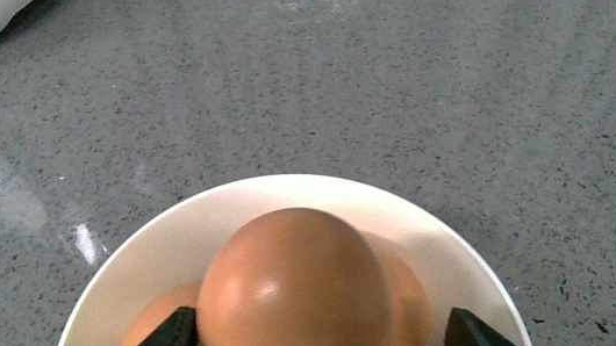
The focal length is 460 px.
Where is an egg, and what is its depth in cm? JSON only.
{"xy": [295, 305], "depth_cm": 8.6}
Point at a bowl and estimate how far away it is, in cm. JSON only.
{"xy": [169, 253], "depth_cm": 13.9}
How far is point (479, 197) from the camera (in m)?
0.196
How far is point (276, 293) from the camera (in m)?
0.087
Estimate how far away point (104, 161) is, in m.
0.226
